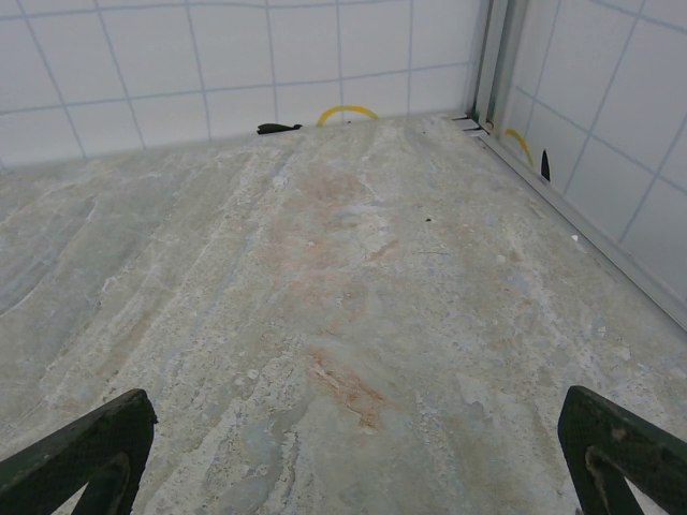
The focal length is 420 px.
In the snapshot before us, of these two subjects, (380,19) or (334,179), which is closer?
(334,179)

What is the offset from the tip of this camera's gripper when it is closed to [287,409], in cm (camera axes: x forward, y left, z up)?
(10.7, 3.1, -3.8)

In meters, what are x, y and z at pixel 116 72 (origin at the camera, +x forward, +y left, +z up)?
(0.399, 0.222, 0.179)

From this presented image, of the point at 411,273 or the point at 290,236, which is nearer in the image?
the point at 411,273

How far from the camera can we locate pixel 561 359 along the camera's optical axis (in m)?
0.219

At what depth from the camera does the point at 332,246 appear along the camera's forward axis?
292 mm

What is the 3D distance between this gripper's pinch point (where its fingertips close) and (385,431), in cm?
10.8

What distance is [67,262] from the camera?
0.941 feet

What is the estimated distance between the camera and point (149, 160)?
39.3 centimetres

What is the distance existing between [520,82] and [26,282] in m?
0.482

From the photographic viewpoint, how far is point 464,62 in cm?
46.9

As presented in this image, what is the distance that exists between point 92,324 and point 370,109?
0.362 m

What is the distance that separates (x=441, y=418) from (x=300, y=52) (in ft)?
1.234

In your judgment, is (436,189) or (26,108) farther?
(26,108)

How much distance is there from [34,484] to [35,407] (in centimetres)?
18.4

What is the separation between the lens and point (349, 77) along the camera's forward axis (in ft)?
1.483

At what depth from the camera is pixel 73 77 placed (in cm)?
39.4

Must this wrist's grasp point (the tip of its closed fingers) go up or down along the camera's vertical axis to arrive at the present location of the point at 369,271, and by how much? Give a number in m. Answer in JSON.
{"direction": "up", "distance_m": 0.026}

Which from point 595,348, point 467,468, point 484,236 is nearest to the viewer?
point 467,468

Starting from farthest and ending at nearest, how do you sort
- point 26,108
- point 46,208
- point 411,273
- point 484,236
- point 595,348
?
point 26,108, point 46,208, point 484,236, point 411,273, point 595,348

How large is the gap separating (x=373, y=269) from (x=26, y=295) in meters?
0.221

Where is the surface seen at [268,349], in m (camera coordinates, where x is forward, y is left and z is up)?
(0.228, 0.043, -0.050)

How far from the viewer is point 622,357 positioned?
0.219 meters

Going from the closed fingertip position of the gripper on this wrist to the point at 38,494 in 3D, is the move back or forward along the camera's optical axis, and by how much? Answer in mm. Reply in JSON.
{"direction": "back", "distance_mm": 32}

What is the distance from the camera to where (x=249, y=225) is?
1.022ft

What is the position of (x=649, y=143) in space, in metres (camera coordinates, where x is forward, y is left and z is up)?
(0.311, -0.227, 0.086)

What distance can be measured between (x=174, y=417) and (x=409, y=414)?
0.112 meters
